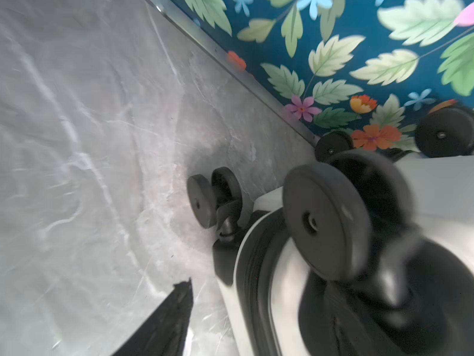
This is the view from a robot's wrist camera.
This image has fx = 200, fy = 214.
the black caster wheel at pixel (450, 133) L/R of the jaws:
Right
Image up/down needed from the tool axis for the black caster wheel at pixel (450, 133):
Up
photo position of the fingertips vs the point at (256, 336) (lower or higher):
Higher
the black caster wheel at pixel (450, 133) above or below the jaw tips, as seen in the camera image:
Above
